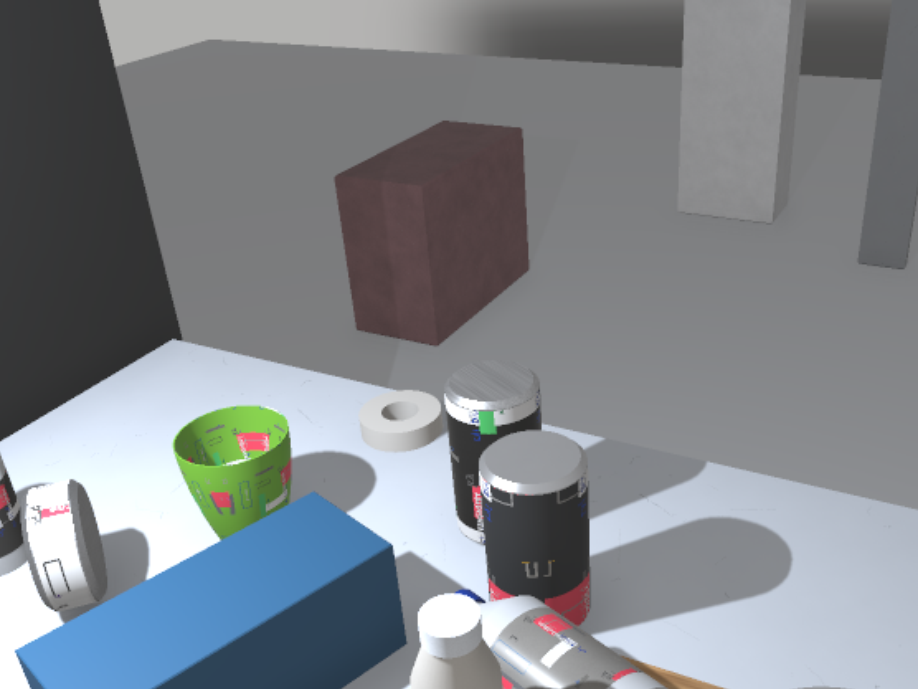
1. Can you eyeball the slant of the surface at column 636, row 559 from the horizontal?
0 deg
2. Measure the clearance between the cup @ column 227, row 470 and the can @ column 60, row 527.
6.4 centimeters
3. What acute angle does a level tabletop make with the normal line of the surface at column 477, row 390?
90 deg
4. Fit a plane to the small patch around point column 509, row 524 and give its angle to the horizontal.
90 deg
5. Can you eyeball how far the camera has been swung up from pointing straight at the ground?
63 deg
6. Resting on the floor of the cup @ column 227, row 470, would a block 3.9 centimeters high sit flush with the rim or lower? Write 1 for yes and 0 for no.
1
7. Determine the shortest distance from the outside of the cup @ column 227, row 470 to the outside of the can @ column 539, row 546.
16.4 centimeters
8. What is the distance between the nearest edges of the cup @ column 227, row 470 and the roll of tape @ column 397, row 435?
9.7 centimeters
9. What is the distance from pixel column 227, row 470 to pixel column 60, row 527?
10.9 centimeters
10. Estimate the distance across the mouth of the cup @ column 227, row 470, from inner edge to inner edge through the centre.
7.9 centimeters
